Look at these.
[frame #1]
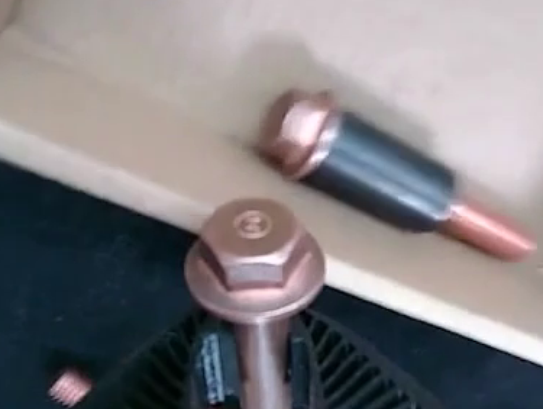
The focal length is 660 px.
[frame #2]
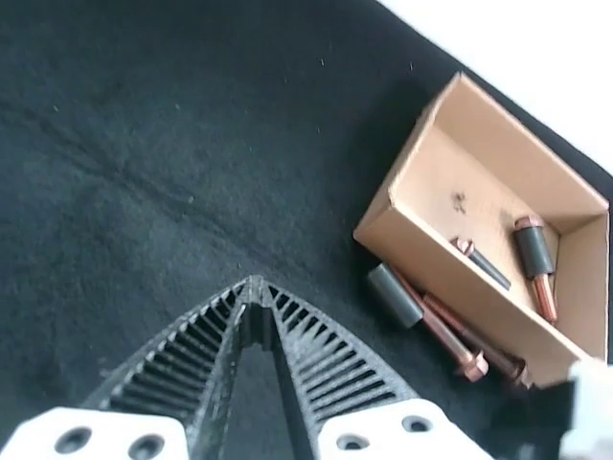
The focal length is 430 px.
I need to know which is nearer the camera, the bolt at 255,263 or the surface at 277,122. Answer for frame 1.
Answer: Between the bolt at 255,263 and the surface at 277,122, the one that comes first in depth is the bolt at 255,263.
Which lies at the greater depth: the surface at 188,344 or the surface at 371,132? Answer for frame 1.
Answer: Of the surface at 188,344 and the surface at 371,132, the one sitting further away is the surface at 371,132.
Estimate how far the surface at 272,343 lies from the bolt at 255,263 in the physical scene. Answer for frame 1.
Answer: The direct distance between the bolt at 255,263 and the surface at 272,343 works out to 21 mm.
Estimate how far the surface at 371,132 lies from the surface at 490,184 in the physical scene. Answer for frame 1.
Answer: Taking depth into account, the surface at 490,184 and the surface at 371,132 are 37 mm apart.
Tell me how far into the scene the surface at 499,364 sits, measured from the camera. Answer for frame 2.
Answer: In camera coordinates, the surface at 499,364 has a depth of 239 mm.
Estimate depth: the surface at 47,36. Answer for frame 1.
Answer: Relative to the camera, the surface at 47,36 sits at a depth of 143 mm.
